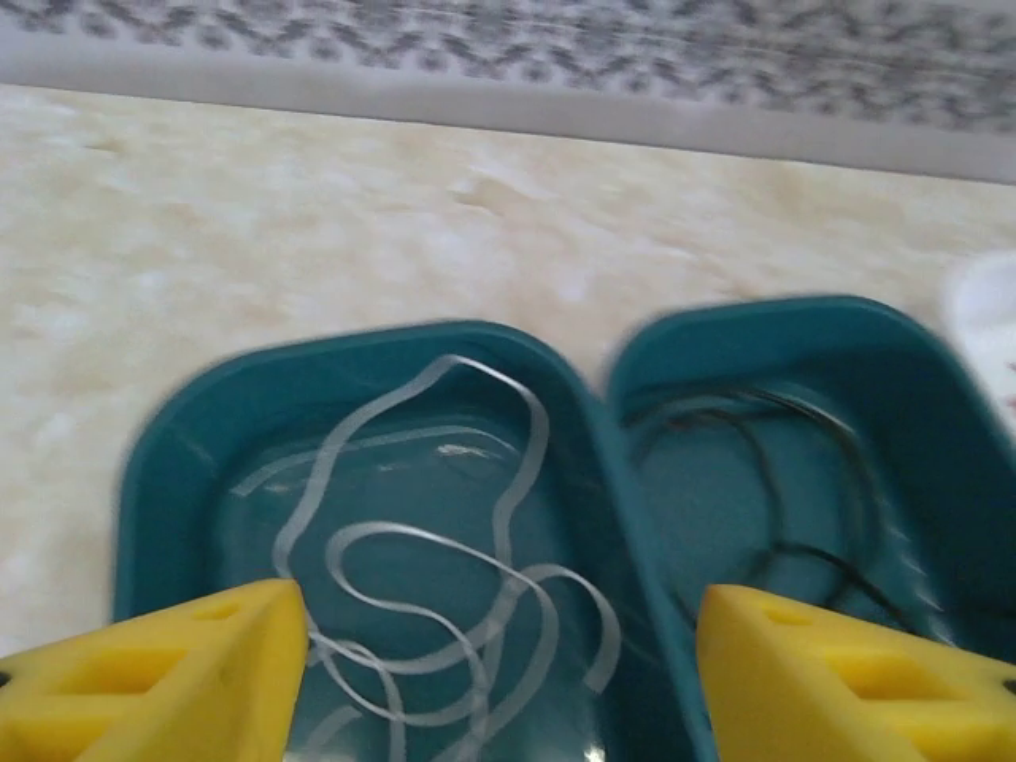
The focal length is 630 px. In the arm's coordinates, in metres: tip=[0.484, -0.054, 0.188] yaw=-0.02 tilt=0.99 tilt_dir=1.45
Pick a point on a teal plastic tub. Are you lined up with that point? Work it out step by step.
Teal plastic tub: pixel (883, 467)
Going straight down, the gripper lands at: (433, 694)
Gap right in the picture ≈ 0.206 m
Gap up in the picture ≈ 0.098 m
Picture right, in the arm's axes = (cos(yaw), sin(yaw)) = (cos(-0.02), sin(-0.02)) = (1.000, -0.020)
Picture up, in the arm's axes = (-sin(yaw), cos(yaw)) = (0.020, 1.000)
Move = gap right · picture right + gap up · picture up = 0.206 · (1.000, -0.020) + 0.098 · (0.020, 1.000) = (0.208, 0.094) m
Goal = tip + move = (0.484, -0.054) + (0.208, 0.094) = (0.692, 0.040) m
Length of the move = √(0.208² + 0.094²) = 0.228 m
Lined up (within 0.02 m)? 0.228 ≥ 0.02, so no
